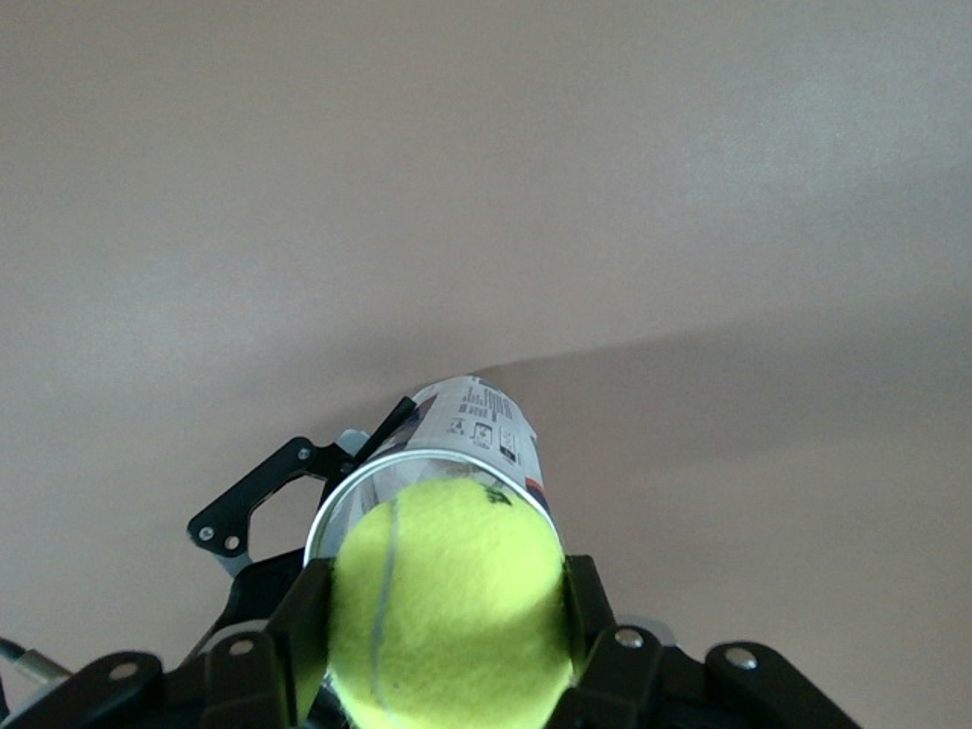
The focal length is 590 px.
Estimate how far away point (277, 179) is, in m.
0.364
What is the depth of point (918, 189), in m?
0.322
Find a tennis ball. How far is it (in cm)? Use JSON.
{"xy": [447, 631], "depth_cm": 12.1}
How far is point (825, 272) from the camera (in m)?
0.336
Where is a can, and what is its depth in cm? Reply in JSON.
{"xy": [467, 429], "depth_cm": 20.5}
